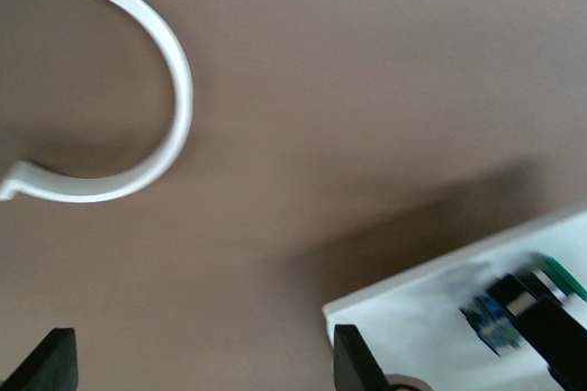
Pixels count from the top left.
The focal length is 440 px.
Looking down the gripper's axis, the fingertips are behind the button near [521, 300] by 0.150 m.
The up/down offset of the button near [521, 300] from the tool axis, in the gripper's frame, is 0.046 m down.
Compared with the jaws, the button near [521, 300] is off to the right.
